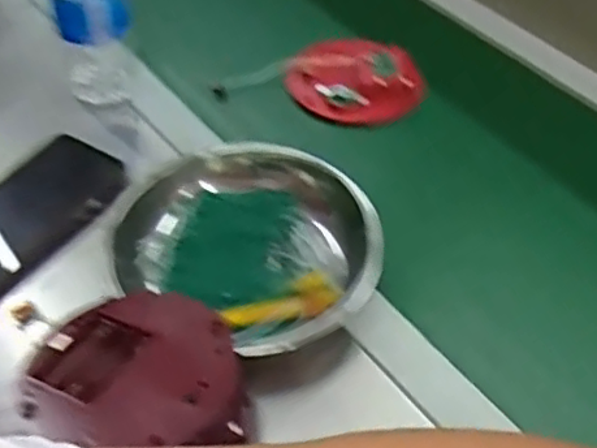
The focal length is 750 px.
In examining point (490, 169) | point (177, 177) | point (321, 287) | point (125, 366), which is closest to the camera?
point (125, 366)

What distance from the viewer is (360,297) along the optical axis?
1.576 ft

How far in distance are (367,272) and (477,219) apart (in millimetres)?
214

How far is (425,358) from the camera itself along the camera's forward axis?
1.601 ft

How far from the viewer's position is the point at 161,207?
0.562 m

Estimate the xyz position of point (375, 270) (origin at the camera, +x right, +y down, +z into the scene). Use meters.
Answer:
(0.051, 0.030, 0.489)

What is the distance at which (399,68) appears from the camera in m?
0.686

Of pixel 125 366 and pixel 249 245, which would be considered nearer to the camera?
pixel 125 366

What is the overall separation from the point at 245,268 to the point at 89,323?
0.120m

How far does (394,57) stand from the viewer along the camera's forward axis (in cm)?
69.0

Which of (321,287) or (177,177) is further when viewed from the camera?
(177,177)

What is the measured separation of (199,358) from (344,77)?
13.52 inches

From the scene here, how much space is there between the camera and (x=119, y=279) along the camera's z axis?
0.547 m

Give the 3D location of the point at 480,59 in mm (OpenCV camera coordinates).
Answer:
(222, -201, 907)

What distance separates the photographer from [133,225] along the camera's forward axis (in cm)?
55.0

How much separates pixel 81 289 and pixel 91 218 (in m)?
0.065

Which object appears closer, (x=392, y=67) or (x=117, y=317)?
(x=117, y=317)

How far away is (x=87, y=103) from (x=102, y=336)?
0.949ft

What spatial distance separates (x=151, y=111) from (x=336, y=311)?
0.319 metres

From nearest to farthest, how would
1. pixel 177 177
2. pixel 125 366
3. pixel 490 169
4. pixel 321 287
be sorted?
1. pixel 125 366
2. pixel 321 287
3. pixel 177 177
4. pixel 490 169

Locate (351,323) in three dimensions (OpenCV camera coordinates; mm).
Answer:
(35, 64, 479)

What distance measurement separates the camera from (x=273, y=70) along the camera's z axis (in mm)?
705

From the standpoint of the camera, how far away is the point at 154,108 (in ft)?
2.300
